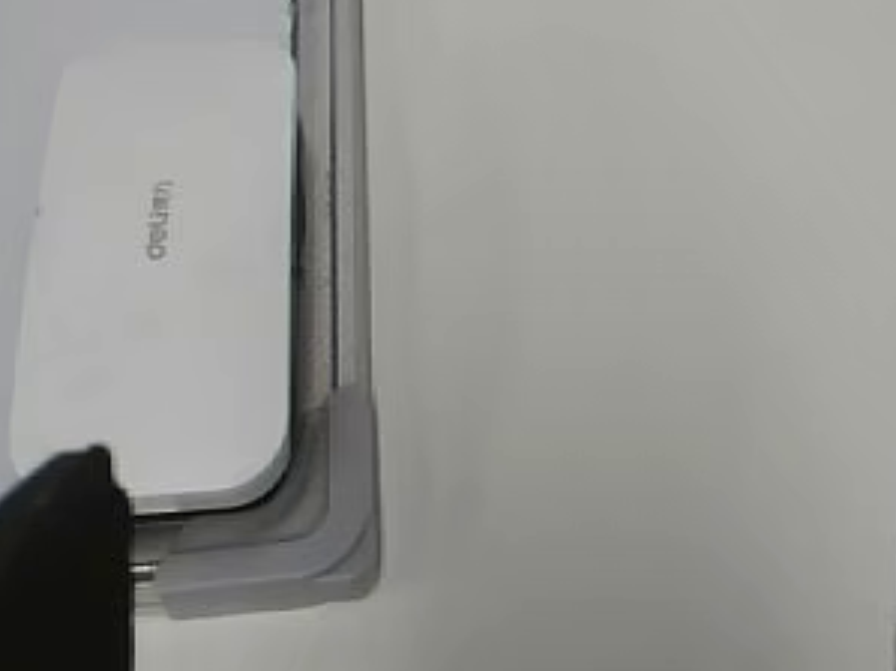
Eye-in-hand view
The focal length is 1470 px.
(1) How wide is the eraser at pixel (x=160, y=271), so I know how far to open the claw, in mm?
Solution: My estimate is 59 mm.
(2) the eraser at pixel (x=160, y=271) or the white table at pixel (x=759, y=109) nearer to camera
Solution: The eraser is closer to the camera.
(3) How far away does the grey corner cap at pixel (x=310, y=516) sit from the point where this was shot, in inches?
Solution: About 12.9 in from the camera.
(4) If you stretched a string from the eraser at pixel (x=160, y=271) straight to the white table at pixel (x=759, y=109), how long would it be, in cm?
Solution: About 17.3 cm apart.
